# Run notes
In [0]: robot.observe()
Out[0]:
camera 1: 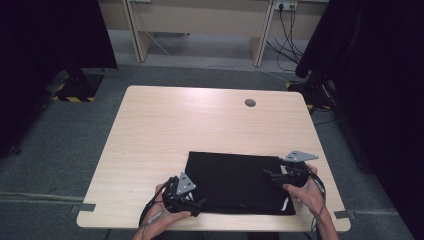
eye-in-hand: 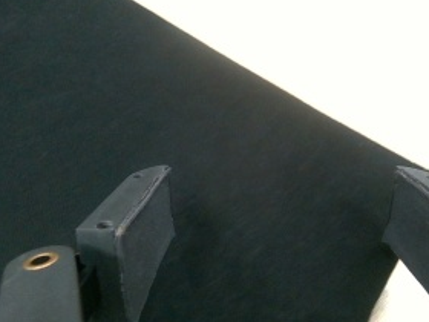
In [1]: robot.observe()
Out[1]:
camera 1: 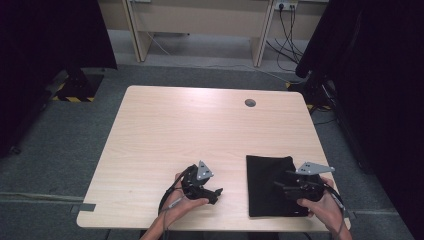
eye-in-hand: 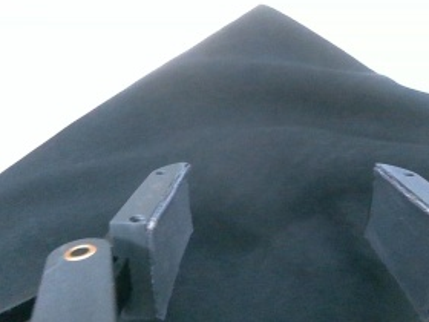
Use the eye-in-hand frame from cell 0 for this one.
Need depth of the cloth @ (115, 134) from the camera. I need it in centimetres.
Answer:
15.7 centimeters
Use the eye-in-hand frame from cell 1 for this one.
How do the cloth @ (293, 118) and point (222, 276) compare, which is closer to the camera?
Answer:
point (222, 276)
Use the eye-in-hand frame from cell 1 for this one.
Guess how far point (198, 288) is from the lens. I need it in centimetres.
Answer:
11.7 centimeters
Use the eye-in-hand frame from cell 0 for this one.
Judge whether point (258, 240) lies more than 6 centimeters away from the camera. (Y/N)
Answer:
Y
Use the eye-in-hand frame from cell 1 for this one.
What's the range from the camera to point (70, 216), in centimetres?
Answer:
13.7 centimeters
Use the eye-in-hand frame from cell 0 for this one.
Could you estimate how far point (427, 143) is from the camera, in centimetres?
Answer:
14.3 centimeters
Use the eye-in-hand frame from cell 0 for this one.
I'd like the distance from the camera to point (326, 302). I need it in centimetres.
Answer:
9.5 centimeters
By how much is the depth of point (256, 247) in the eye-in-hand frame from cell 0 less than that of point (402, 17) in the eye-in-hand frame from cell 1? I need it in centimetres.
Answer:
9.3 centimeters
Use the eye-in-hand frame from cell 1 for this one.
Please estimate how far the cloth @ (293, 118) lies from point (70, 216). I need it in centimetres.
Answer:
10.4 centimeters
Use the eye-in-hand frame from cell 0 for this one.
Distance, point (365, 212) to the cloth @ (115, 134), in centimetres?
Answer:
11.2 centimeters
